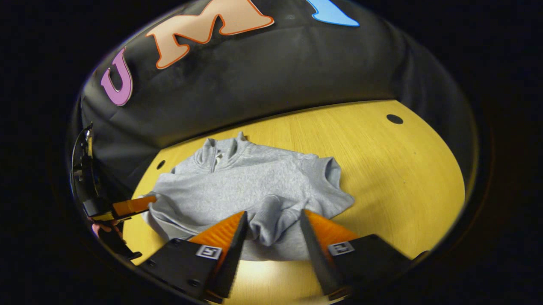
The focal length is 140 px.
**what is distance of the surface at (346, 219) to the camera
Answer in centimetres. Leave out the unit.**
14.7

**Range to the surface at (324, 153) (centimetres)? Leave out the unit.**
26.5

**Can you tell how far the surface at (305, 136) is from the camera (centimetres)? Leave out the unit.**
32.3

